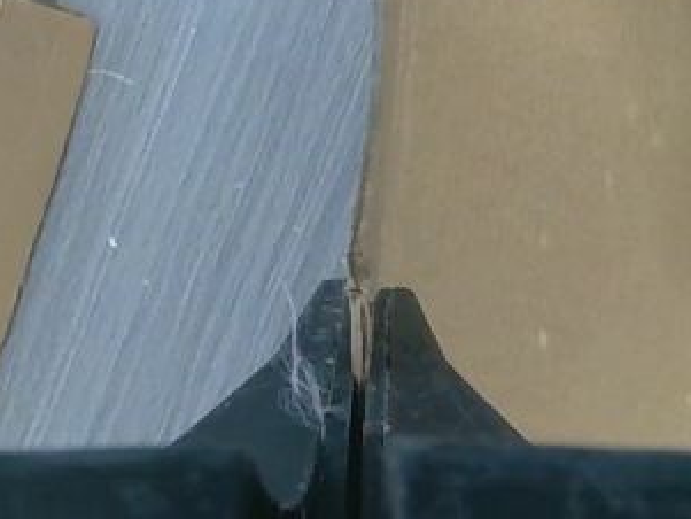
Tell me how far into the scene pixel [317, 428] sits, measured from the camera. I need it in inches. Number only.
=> 3.5
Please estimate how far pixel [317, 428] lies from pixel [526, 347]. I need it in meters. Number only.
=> 0.128
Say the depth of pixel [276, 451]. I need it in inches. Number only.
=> 3.2
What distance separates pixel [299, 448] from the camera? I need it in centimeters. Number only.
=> 8.3
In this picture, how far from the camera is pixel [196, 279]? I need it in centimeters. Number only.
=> 43.3
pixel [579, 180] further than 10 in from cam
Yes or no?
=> no
